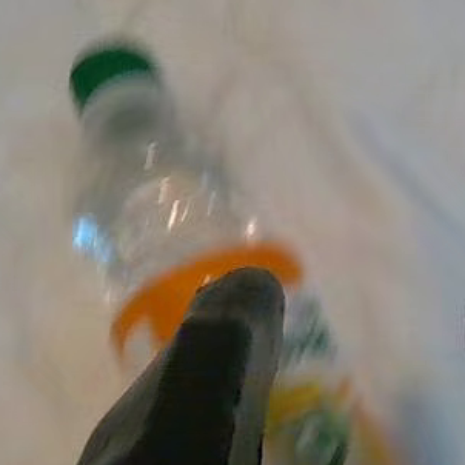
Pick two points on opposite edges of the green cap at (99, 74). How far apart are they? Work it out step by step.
Physical span ≈ 2.8 cm
Endpoints: (69, 89), (144, 53)
Span in pixels = √((144 − 69)² + (89 − 53)²) = 83 px
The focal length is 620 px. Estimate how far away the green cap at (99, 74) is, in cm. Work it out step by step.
Distance = focal length × physical span / span in pixels = 620 × 2.8 / 83 = 20.9 cm
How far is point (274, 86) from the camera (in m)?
0.256
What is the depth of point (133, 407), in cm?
6.6
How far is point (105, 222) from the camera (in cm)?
18.5
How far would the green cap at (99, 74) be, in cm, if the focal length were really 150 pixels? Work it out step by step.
Distance = focal length × physical span / span in pixels = 150 × 2.8 / 83 = 5.1 cm
